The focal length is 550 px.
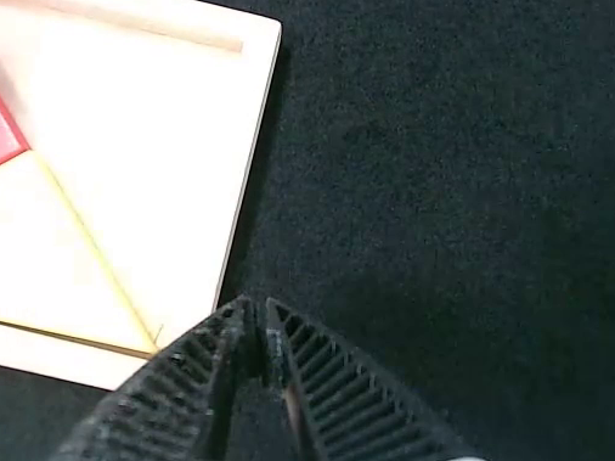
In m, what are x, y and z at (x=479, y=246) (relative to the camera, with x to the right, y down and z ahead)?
(0.054, 0.005, 0.174)

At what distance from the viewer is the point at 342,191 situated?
0.574 ft

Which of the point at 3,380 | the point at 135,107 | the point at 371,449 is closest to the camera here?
the point at 371,449

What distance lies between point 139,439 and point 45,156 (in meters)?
0.11

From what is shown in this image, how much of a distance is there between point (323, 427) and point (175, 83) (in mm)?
125

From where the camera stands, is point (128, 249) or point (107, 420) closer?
point (107, 420)

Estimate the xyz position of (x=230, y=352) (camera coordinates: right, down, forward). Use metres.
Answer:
(-0.016, 0.026, 0.115)

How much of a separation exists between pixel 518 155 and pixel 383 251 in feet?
0.18

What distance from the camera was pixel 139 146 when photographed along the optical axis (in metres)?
0.17

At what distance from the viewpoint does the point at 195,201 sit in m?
0.17

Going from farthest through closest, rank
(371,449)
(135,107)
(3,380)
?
1. (135,107)
2. (3,380)
3. (371,449)

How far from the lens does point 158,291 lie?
161mm

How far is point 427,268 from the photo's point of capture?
0.562 feet

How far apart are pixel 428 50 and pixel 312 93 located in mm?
43

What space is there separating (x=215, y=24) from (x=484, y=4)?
93 millimetres

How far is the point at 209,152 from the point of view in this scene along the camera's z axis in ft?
0.57

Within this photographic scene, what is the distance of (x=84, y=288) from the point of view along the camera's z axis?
0.524 ft

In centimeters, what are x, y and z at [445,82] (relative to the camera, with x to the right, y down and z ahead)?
(4.6, -5.0, 18.7)

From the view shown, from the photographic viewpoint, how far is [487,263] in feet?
0.57

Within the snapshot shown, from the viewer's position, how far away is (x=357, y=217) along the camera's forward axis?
173 millimetres

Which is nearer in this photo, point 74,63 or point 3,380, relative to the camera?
point 3,380

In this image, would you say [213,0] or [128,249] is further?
[213,0]

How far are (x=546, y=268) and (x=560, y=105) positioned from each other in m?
0.06
